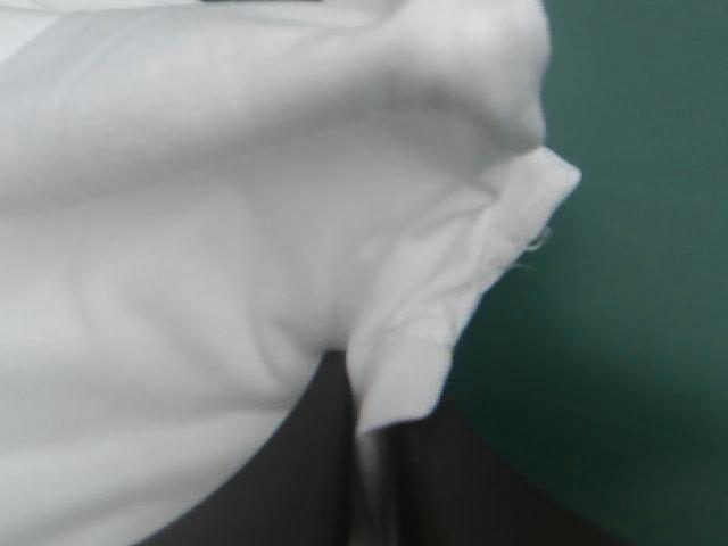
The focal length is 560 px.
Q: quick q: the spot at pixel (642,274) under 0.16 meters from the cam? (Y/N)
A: Y.
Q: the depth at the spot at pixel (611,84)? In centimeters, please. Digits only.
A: 11.0
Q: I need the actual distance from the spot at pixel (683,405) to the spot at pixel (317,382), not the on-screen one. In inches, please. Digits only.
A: 2.8
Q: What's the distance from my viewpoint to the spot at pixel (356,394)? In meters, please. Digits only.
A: 0.102
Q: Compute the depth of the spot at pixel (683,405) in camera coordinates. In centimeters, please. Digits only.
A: 11.0
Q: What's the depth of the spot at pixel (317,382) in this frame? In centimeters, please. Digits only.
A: 10.3
